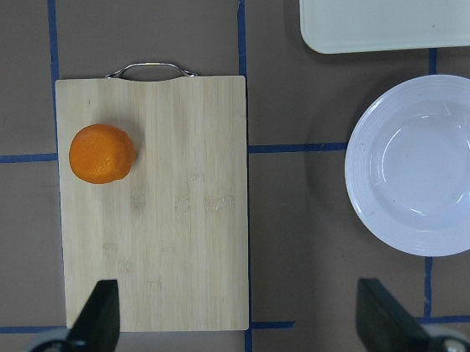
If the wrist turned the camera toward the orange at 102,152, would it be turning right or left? Left.
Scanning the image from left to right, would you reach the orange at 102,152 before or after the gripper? Before.
